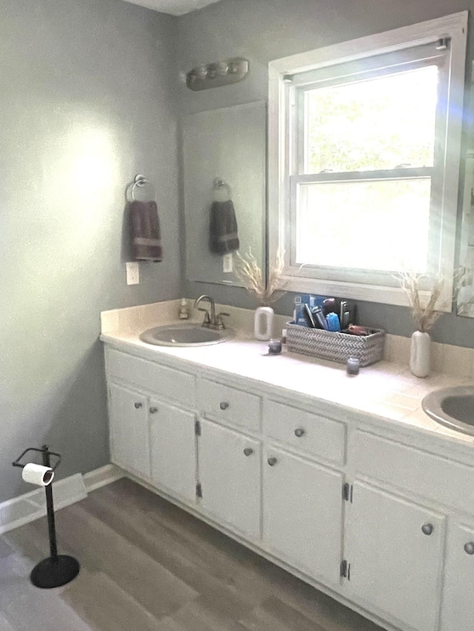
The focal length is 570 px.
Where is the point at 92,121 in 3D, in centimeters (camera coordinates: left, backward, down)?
(71, -278, -95)

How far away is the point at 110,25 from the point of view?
2.79 meters

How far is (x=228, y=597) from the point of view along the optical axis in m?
2.18

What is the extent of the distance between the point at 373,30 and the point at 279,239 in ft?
3.23

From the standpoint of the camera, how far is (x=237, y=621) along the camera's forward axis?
2.06 metres

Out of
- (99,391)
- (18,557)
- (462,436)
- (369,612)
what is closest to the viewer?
(462,436)

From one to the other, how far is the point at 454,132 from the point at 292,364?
1097mm

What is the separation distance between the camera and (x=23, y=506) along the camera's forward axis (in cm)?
271

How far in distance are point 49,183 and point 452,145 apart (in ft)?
5.80

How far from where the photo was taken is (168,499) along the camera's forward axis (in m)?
2.83

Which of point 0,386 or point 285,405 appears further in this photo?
point 0,386

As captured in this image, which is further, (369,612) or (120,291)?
(120,291)

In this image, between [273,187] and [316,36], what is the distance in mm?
679

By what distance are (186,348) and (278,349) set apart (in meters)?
0.43

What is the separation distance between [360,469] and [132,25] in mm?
2398

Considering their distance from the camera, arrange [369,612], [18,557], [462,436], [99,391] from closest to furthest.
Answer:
1. [462,436]
2. [369,612]
3. [18,557]
4. [99,391]

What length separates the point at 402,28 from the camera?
85.8 inches

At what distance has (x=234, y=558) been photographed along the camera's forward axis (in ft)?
7.95

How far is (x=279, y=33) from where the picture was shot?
261 centimetres

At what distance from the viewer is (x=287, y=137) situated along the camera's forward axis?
8.81ft

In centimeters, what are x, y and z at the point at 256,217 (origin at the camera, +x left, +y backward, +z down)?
(-10, -286, -49)

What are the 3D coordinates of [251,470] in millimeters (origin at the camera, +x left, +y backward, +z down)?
(-57, -2285, 621)

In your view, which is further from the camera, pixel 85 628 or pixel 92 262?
pixel 92 262
